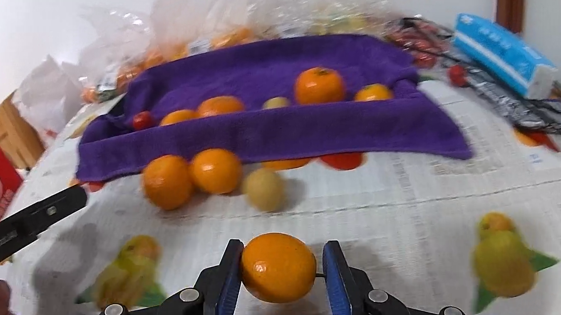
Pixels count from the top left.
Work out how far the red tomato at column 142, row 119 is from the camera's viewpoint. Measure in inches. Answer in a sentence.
Looking through the camera, the red tomato at column 142, row 119 is about 9.8 inches away.
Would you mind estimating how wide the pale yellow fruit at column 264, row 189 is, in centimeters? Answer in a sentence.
The span of the pale yellow fruit at column 264, row 189 from edge to edge is 2.6 centimeters.
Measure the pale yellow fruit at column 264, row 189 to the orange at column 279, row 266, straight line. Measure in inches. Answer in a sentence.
The direct distance between the pale yellow fruit at column 264, row 189 and the orange at column 279, row 266 works out to 2.5 inches.
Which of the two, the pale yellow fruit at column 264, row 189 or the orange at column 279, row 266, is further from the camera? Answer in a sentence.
Of the pale yellow fruit at column 264, row 189 and the orange at column 279, row 266, the one with the larger depth is the pale yellow fruit.
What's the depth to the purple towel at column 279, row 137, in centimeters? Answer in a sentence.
Relative to the camera, the purple towel at column 279, row 137 sits at a depth of 18.7 centimeters.
